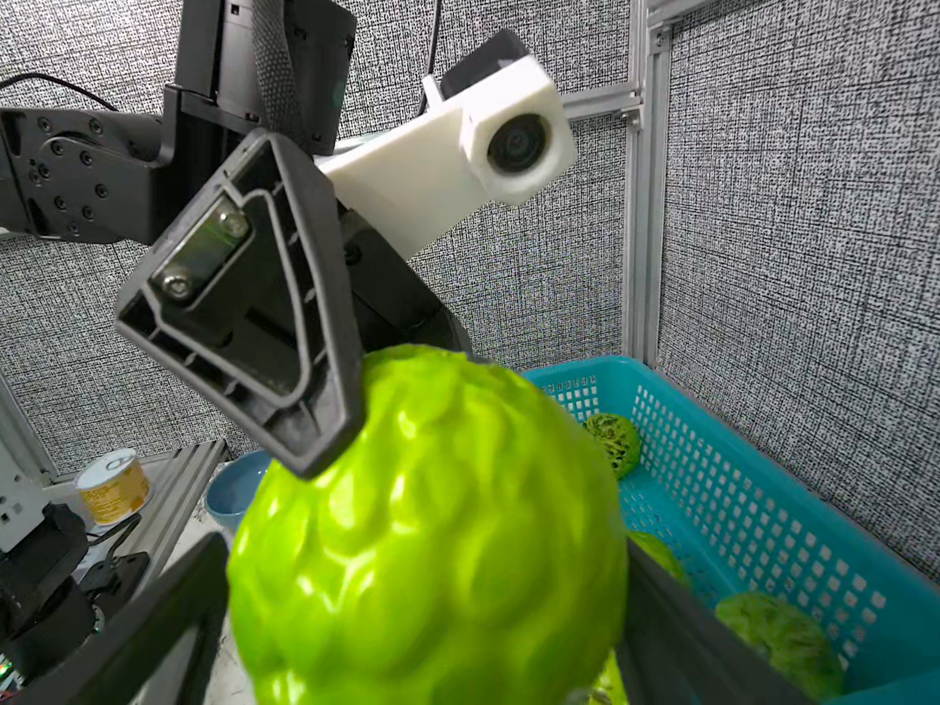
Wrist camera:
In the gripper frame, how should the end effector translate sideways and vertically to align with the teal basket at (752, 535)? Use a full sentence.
The sideways and vertical offset from the gripper's axis to the teal basket at (752, 535) is 27.1 cm right and 20.6 cm down.
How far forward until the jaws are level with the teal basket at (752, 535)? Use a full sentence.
The teal basket at (752, 535) lies ahead of the gripper tips, along the gripper axis, by 17.1 cm.
